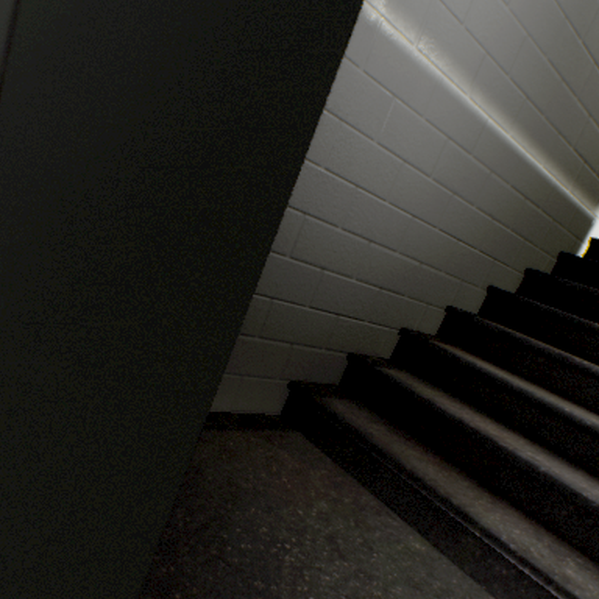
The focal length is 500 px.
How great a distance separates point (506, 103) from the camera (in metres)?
2.43

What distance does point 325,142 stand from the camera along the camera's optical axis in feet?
6.08

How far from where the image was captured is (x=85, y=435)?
675mm

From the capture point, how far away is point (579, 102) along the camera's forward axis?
2803 mm

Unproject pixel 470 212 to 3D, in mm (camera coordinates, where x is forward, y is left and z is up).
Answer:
(2563, -802, 392)

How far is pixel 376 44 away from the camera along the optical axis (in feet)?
6.08

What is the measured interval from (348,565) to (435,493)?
443 mm

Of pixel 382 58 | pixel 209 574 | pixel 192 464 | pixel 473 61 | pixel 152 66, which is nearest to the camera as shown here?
pixel 152 66

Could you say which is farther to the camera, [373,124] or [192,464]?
[373,124]

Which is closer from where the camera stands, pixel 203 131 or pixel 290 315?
pixel 203 131

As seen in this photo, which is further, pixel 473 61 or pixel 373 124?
pixel 473 61

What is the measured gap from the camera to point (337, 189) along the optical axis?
1966 millimetres

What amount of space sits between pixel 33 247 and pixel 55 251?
0.08 ft

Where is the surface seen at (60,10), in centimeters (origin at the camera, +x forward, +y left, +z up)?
(53, 25, 29)

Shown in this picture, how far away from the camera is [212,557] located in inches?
43.8

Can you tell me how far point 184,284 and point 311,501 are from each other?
1127 millimetres

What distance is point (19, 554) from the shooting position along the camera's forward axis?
675 mm

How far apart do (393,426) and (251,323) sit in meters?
0.75

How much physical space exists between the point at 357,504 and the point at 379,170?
4.16ft

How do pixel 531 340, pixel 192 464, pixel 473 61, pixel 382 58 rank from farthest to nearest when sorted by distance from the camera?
pixel 531 340, pixel 473 61, pixel 382 58, pixel 192 464

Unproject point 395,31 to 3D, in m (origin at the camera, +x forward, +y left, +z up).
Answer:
(1.89, -0.31, 0.90)

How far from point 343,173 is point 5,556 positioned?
165 cm

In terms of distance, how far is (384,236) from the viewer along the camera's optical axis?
87.8 inches
